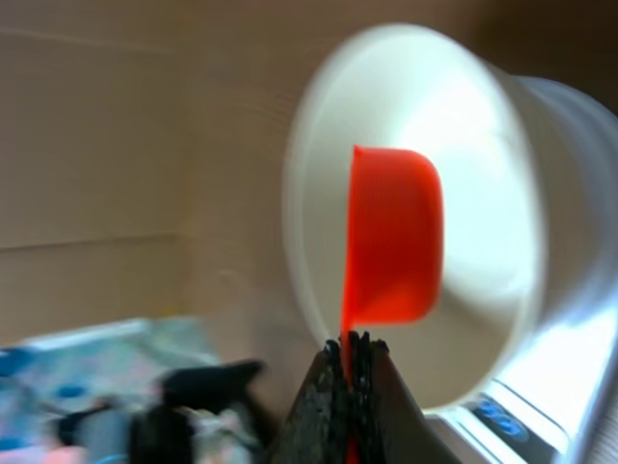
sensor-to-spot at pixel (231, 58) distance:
0.638 m.
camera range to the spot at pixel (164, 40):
0.823 m.
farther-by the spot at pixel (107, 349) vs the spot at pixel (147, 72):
0.176 m.
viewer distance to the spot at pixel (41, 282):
0.895 m.
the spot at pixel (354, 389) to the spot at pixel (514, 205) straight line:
0.149 m.
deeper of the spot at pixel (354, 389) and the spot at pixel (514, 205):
The spot at pixel (514, 205).
